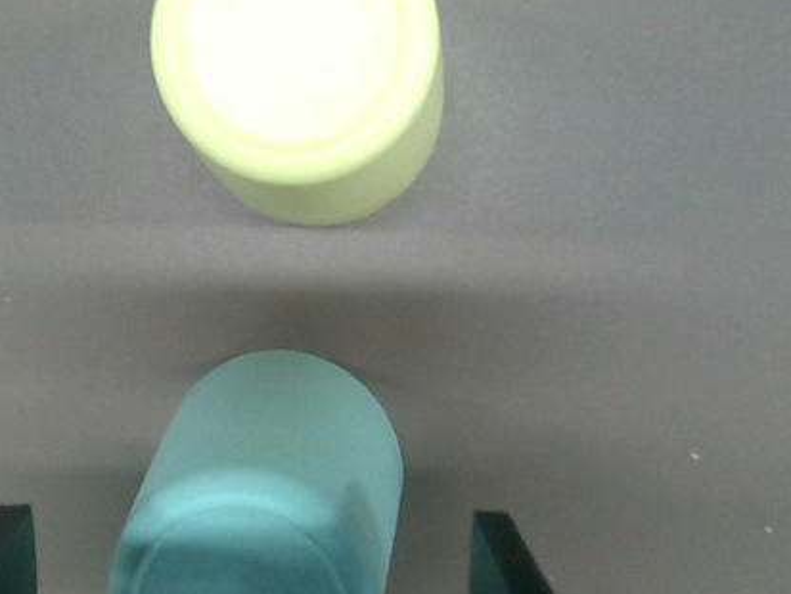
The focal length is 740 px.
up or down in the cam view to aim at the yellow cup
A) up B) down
A

